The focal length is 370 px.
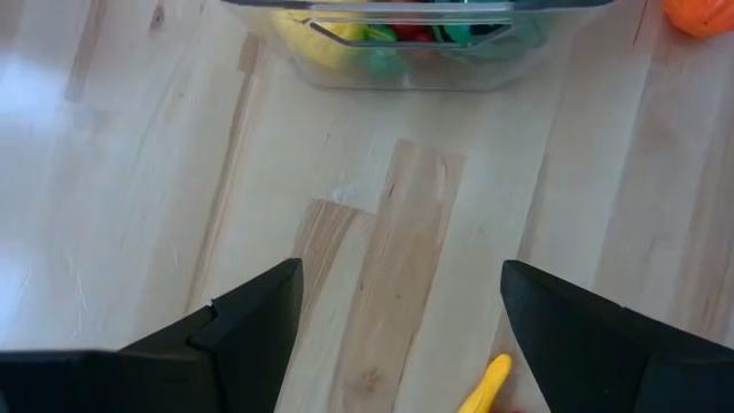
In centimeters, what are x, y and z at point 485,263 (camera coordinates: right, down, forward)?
(6.9, 3.2, 22.2)

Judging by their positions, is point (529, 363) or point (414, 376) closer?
point (529, 363)

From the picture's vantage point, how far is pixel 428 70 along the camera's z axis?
0.221 m

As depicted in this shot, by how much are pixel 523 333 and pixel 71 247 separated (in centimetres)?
27.5

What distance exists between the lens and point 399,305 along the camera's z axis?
224 mm

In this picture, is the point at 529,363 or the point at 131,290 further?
the point at 131,290

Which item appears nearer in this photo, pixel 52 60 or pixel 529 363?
pixel 529 363

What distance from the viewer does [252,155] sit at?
233mm

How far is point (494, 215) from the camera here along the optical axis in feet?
0.729

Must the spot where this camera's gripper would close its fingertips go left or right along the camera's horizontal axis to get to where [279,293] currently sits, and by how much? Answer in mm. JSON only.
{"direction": "left", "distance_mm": 31}

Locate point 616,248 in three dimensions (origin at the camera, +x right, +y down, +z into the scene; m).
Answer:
(0.145, 0.023, 0.217)

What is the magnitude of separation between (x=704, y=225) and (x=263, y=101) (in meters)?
0.275

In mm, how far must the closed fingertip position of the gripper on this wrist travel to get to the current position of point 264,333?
46

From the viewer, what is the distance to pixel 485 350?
0.220 m

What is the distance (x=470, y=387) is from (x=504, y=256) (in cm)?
8.0

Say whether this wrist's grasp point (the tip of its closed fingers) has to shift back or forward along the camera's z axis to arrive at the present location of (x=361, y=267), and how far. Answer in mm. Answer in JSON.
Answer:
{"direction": "forward", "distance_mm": 117}

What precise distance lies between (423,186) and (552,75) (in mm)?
103

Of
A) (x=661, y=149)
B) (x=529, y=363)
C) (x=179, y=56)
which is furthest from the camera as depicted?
(x=179, y=56)

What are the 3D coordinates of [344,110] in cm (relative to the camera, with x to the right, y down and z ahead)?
(-1.6, -6.1, 23.0)

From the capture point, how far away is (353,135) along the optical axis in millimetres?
229

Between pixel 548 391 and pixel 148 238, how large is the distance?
238mm

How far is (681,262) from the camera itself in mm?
214

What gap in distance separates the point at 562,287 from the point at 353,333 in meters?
0.161

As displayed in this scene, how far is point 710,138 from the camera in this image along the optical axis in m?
0.215

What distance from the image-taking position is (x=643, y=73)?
21.9 centimetres

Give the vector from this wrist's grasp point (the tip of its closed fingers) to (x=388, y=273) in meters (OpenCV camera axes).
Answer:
(0.001, 0.020, 0.116)

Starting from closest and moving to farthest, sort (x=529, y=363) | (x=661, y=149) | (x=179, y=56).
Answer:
(x=529, y=363)
(x=661, y=149)
(x=179, y=56)
